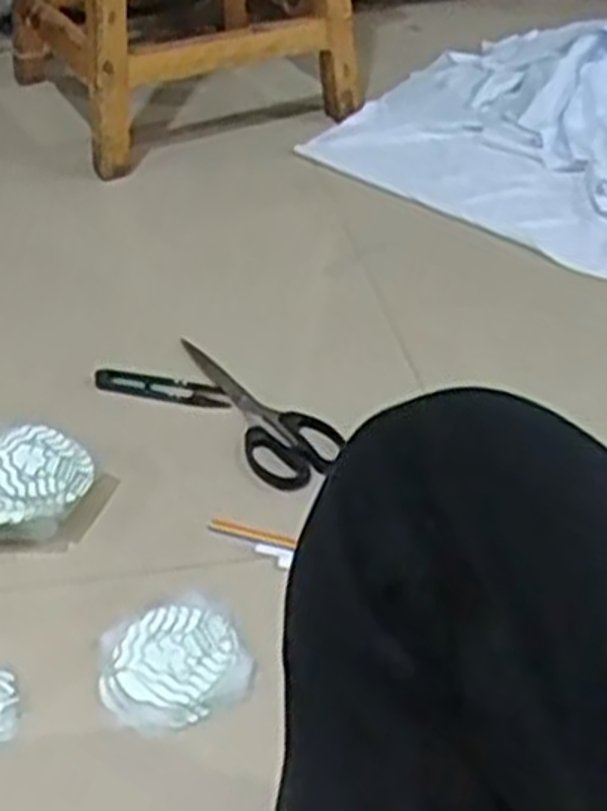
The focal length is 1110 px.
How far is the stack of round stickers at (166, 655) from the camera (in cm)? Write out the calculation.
Endpoints: (97, 662), (254, 661)
Actual size ≈ 9.9 cm
Size in pixels = √((254 - 97)² + (662 - 661)²) = 157 px
Depth = focal length × actual size / size in pixels = 1110 × 9.9 / 157 = 70.0 cm
